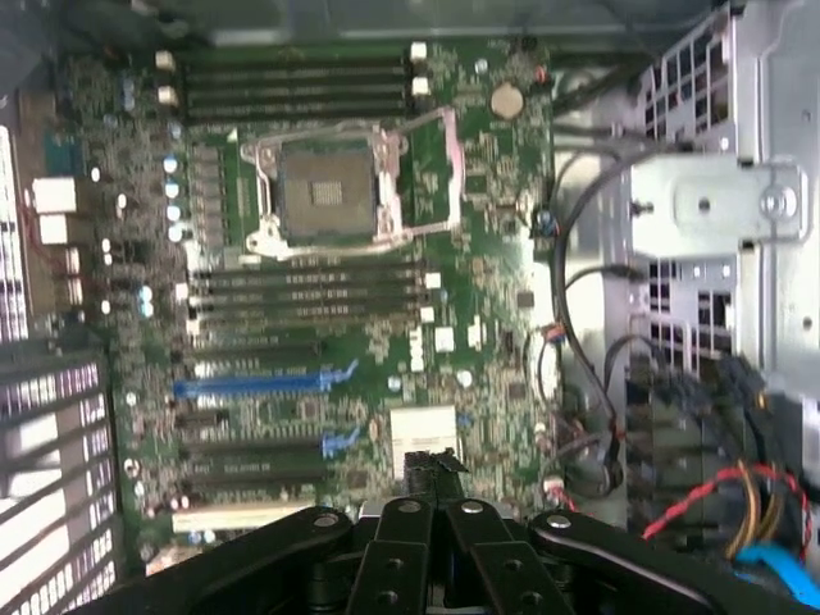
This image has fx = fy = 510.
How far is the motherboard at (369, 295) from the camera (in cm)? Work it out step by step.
Physical size ≈ 28.2 cm
Opposite edges: (96, 308), (549, 288)
Size in pixels = √((549 - 96)² + (308 - 288)²) = 453 px
Depth = focal length × physical size / size in pixels = 510 × 28.2 / 453 = 31.7 cm
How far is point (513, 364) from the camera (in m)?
0.32
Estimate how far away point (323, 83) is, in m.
0.30
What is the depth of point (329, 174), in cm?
30.9
